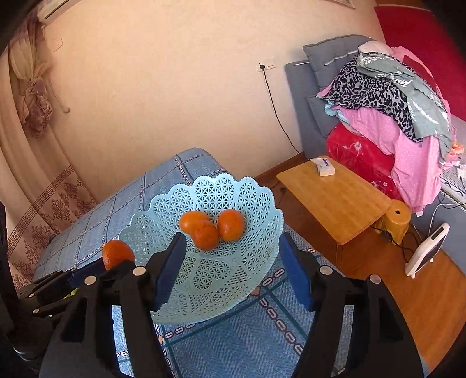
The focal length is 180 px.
So how far away from us is the orange @ (230, 225) in this picture? A rough figure will do. 0.21 metres.
So how far away from us is the pale blue lattice basket @ (214, 280) in this picture? A rough figure will do. 0.19 metres.
How broad is the orange @ (230, 225)? A rough figure will do. 0.03 metres.
Find the distance between the orange @ (230, 225) and the pale blue lattice basket @ (214, 280). A rough figure will do. 0.07 metres.
